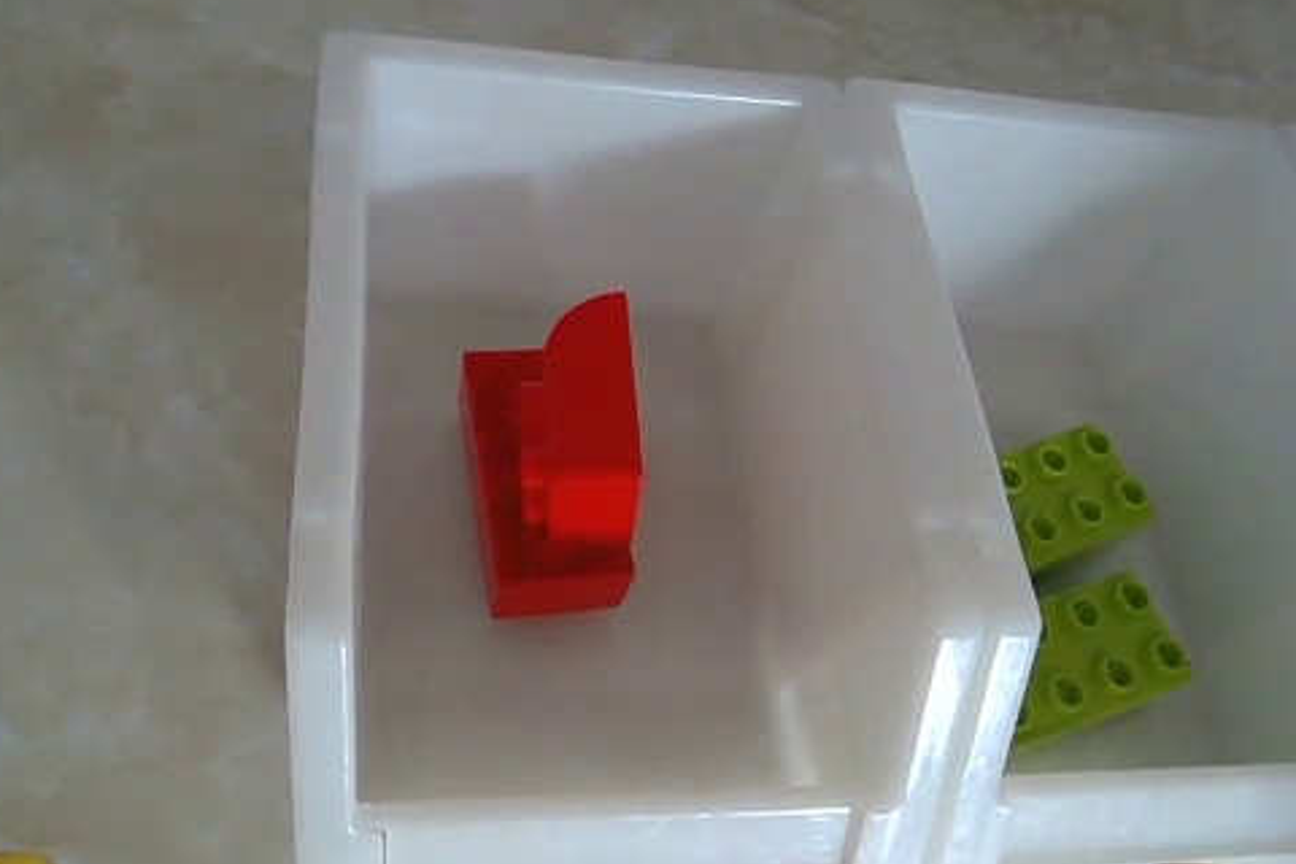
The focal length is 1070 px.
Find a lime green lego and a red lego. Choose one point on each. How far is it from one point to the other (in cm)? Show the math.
Lime green lego: at (1078, 503), depth ≈ 27.5 cm
Red lego: at (549, 411), depth ≈ 22.2 cm
Gap across the image ≈ 13.7 cm
Depth gap = 27.5 − 22.2 = 5.3 cm
Total distance = √(gap across the image² + depth gap²) = √(13.7² + 5.3²) = 14.7 cm
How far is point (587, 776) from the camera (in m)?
0.241
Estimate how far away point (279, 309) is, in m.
0.288
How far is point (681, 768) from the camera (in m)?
0.246
